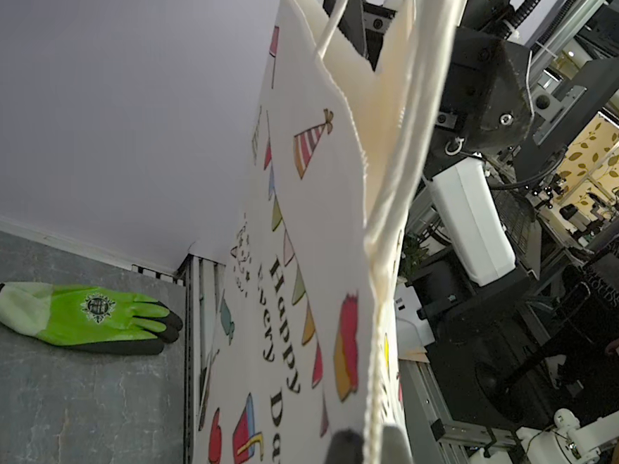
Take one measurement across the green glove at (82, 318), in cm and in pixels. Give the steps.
True size: about 8.1 cm
Edge pixels: (78, 349), (87, 286)
Size in pixels = sqrt((87 - 78)^2 + (349 - 286)^2) = 64 px
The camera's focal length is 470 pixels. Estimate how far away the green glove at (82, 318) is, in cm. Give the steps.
Depth = focal length * true size / size in pixels = 470 * 8.1 / 64 = 59.5 cm
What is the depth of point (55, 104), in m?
0.61
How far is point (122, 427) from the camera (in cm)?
56.6
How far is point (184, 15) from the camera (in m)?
0.60
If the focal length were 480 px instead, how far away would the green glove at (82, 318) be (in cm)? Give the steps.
Depth = focal length * true size / size in pixels = 480 * 8.1 / 64 = 60.8 cm
